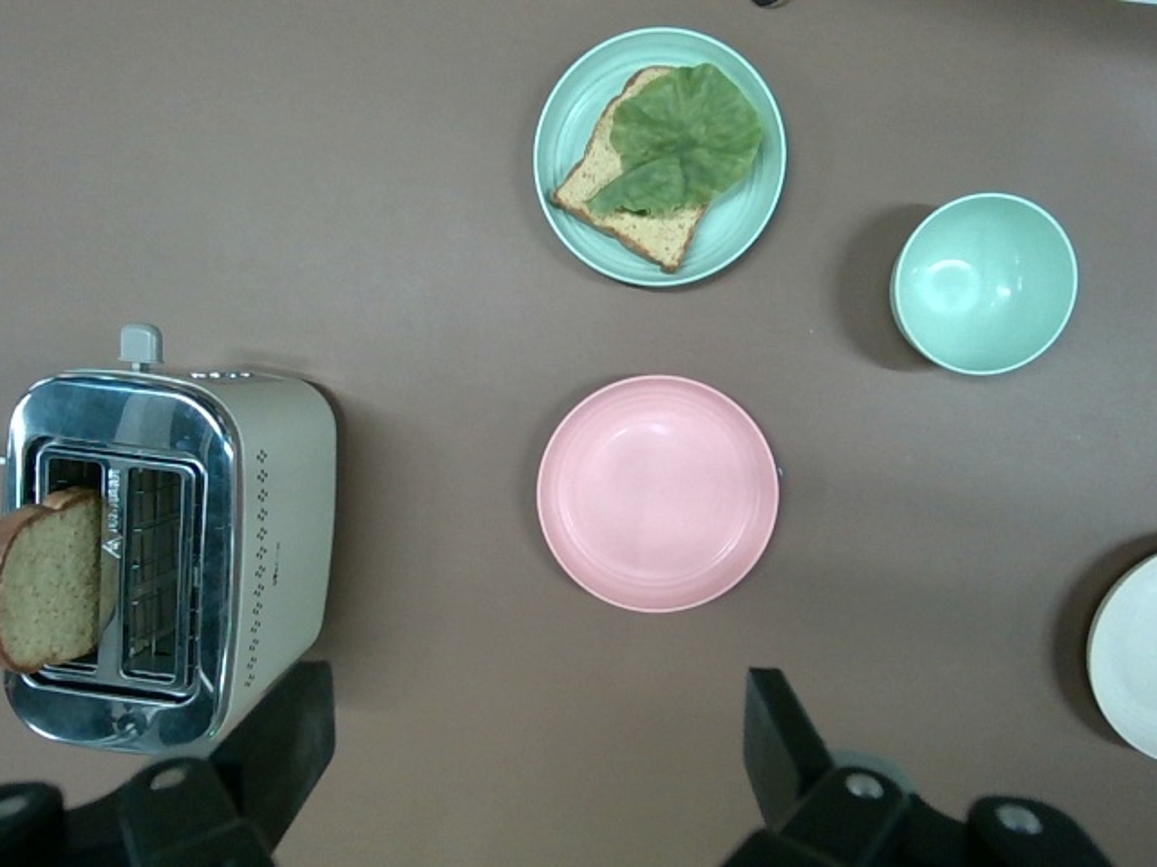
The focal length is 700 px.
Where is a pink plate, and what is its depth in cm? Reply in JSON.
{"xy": [658, 492], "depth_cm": 60.3}
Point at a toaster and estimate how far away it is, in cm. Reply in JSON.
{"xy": [167, 562], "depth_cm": 45.9}
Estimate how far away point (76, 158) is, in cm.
59.4
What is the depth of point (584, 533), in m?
0.61
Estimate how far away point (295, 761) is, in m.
0.13
